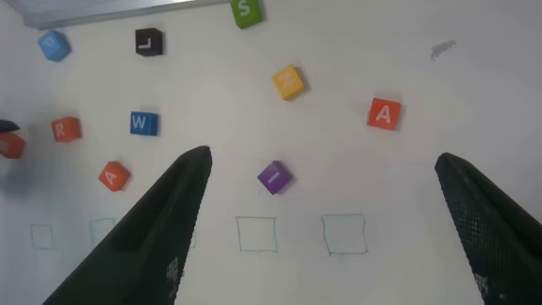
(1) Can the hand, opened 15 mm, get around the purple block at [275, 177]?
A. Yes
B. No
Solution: B.
